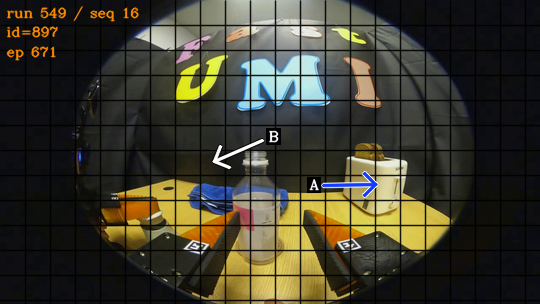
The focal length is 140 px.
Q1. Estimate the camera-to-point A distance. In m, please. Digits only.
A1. 0.246

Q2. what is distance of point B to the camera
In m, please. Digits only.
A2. 0.535

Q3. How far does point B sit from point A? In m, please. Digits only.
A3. 0.568

